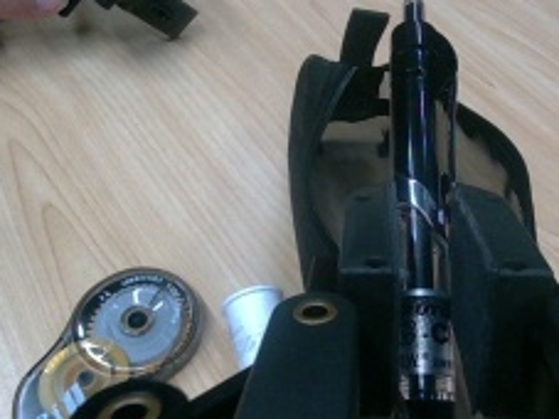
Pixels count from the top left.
Input: Verify: the spot at (11, 139) has smaller depth from the camera than the spot at (474, 117). Yes or no?
Output: No.
Input: Which is the more faraway one, the spot at (434, 326) or the spot at (286, 20)?
Output: spot at (286, 20)
Input: 140 mm — is the spot at (168, 104) closer than that to the camera? Yes or no?
Output: No.
Input: Find the depth of the spot at (6, 336). (Unit: mm)
Output: 236
Input: distance from the spot at (286, 20) to the spot at (474, 117)? (Unit: mm)
Output: 209
Input: Would you say the spot at (131, 358) lies more than 400 mm from where the camera is? Yes or no?
Output: No.
Input: Please estimate how far the spot at (168, 104) lies from the spot at (6, 336). (Unit: mm)
Output: 152
Input: What distance separates the spot at (131, 358) from the spot at (434, 326)? (Unit: mm)
Output: 154
